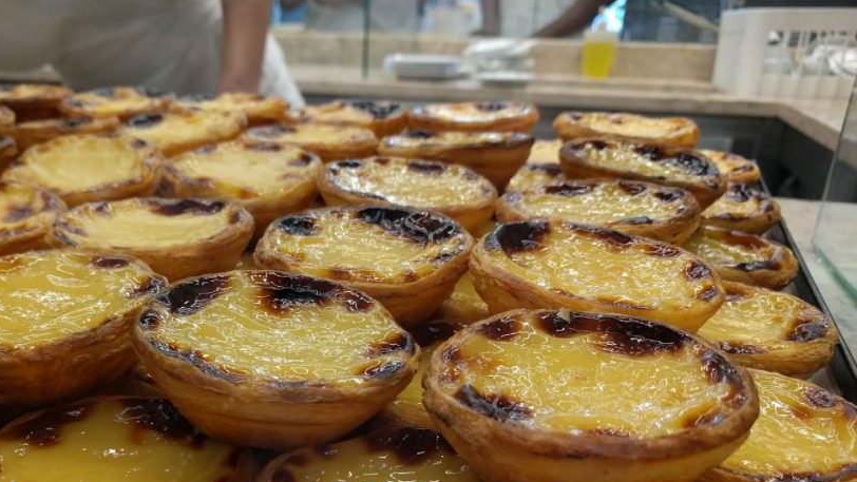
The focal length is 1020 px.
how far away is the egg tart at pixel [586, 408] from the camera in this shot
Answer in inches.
Roughly 9.0 inches from the viewpoint.
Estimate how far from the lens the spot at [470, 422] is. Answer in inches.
It's 8.8 inches away.
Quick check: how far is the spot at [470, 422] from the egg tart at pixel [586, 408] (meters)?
My estimate is 0.027 meters.
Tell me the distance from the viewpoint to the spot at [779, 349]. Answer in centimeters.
Close to 31.0 centimeters.
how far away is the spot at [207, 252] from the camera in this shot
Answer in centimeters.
That's 33.4 centimeters.
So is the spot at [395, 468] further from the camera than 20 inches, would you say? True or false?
false
